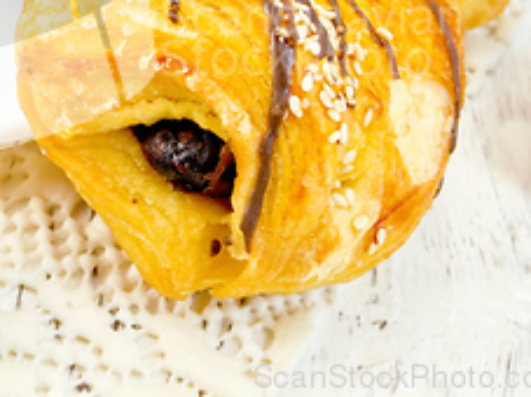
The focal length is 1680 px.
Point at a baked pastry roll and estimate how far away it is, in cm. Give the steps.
Position in the image: (242, 106)
Endpoints: (17, 50), (443, 162)
Span in the image = sqrt((443 - 17)^2 + (162 - 50)^2) = 440 px
True span: about 8.2 cm
Depth = focal length * true span / span in the image = 1680 * 8.2 / 440 = 31.3 cm
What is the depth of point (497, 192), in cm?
35.8
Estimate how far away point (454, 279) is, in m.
0.34
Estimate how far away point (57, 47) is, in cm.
31.3
